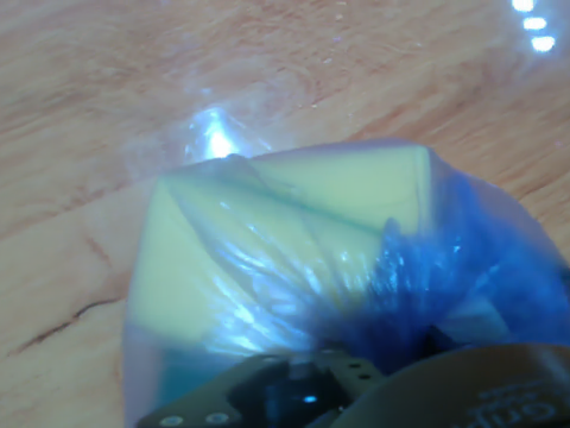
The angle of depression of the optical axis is 88 degrees.
